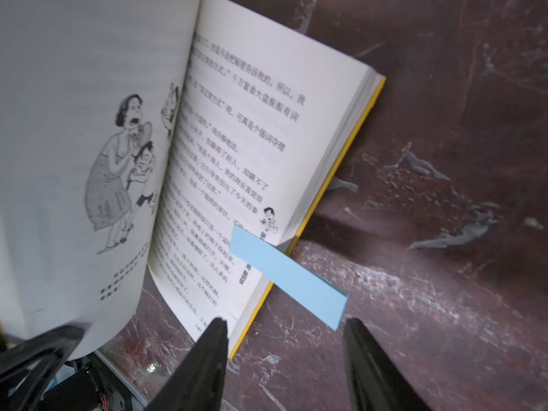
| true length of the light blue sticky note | 3 in |
